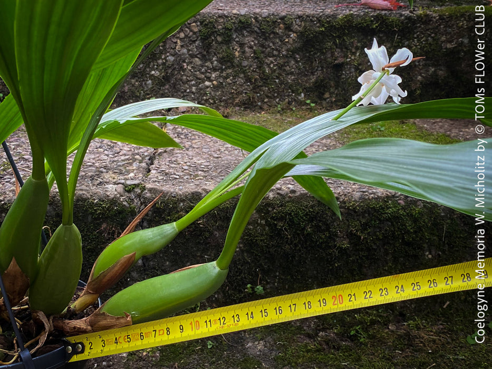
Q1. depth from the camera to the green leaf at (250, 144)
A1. 38.8 cm.

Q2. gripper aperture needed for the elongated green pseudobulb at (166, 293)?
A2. 2.5 cm.

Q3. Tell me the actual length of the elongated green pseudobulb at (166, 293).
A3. 8.4 cm.

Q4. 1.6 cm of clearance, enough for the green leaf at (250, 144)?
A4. No.

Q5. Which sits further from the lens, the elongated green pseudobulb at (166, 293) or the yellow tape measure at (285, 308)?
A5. The yellow tape measure.

